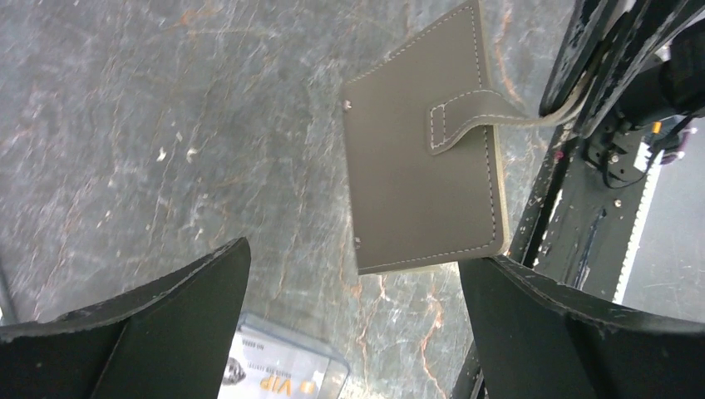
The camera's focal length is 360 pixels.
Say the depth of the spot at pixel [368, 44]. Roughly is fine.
39cm
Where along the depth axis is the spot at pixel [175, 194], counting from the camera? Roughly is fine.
32cm
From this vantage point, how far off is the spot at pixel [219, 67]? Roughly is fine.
34cm
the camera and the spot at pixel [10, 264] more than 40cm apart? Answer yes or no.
No
